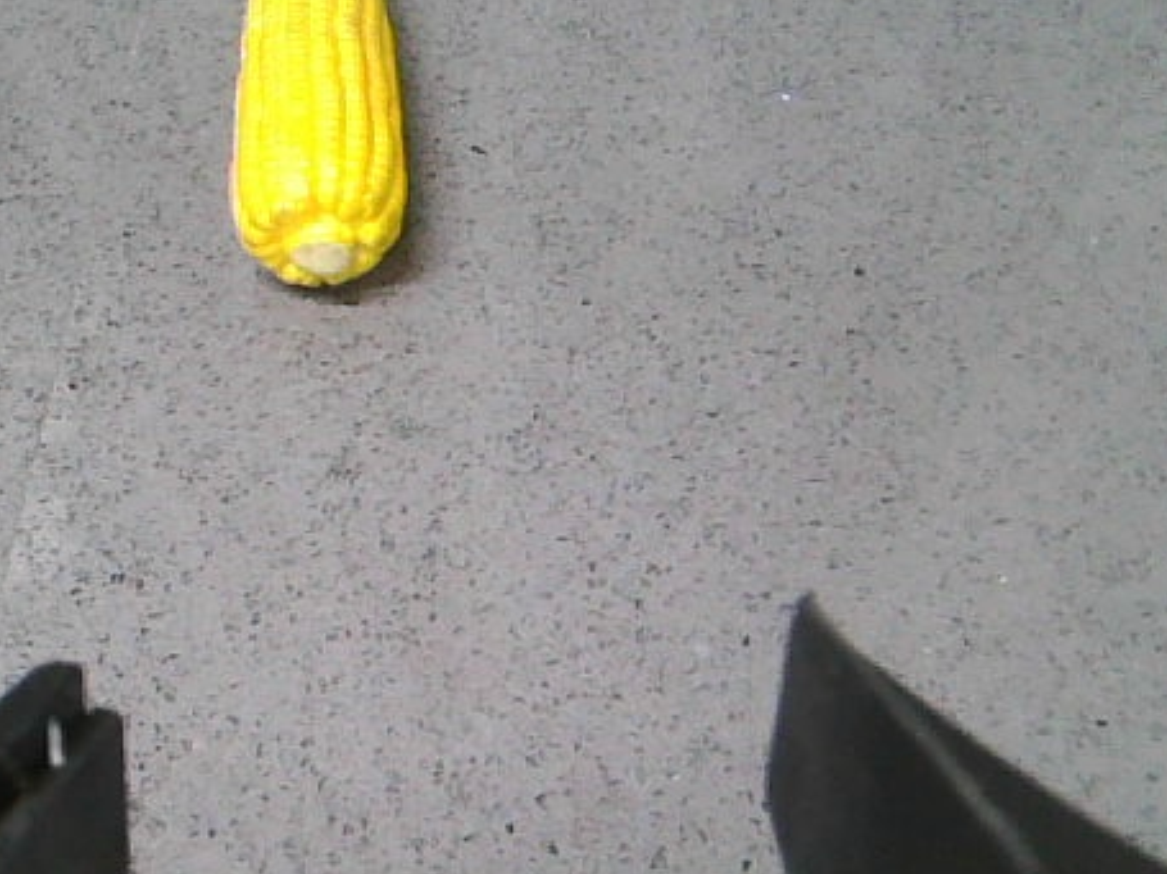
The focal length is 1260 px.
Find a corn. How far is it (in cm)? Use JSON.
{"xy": [316, 170], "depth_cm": 35.6}
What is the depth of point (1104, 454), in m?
0.342
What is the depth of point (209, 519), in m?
0.336
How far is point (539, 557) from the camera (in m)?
0.327
